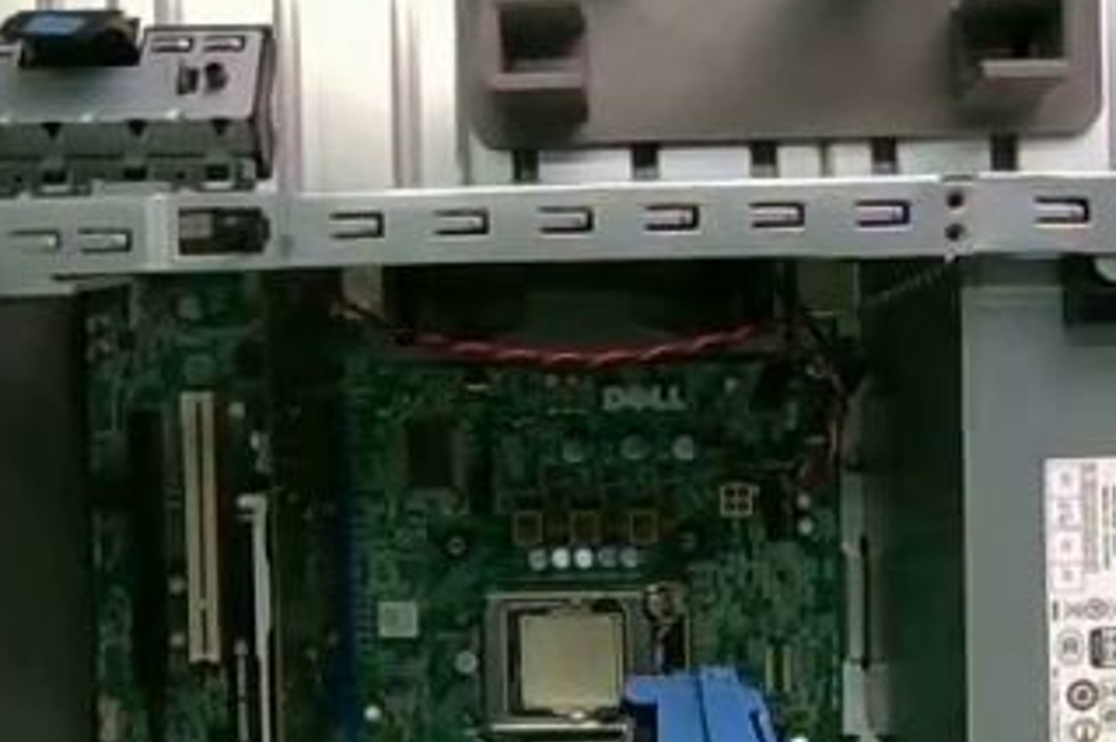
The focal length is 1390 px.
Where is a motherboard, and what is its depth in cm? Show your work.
Location: (393, 551)
Endpoints: (98, 679), (843, 657)
Apparent size = sqrt((843 - 98)**2 + (679 - 657)**2) = 745 px
Physical size ~ 24.1 cm
Depth = focal length * physical size / apparent size = 1390 * 24.1 / 745 = 45.0 cm
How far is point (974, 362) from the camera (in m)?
0.30
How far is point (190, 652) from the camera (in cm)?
43.3
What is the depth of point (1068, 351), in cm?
30.4
